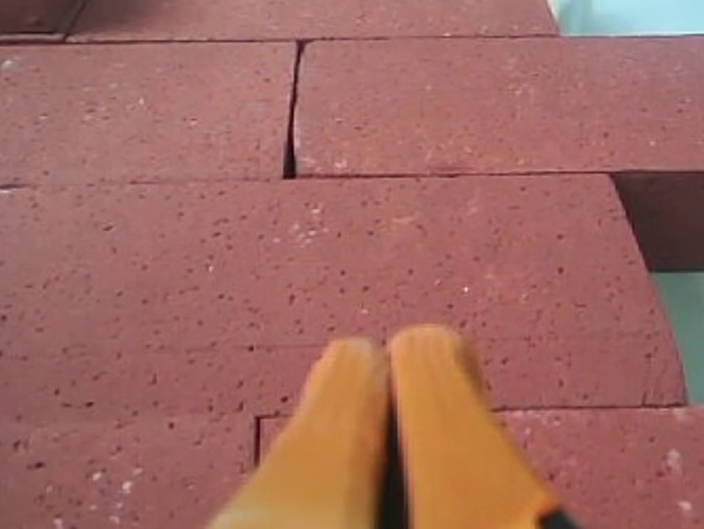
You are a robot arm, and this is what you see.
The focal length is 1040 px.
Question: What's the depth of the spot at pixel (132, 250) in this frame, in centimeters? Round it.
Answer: The spot at pixel (132, 250) sits about 36 cm away.

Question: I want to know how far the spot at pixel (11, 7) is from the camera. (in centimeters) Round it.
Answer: Roughly 48 cm from the viewpoint.

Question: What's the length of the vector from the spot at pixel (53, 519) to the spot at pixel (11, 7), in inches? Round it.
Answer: roughly 11 in

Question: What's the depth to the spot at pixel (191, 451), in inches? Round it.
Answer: The depth is 11 in.

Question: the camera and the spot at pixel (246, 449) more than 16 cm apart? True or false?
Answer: True

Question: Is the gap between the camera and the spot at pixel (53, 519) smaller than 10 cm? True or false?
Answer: False

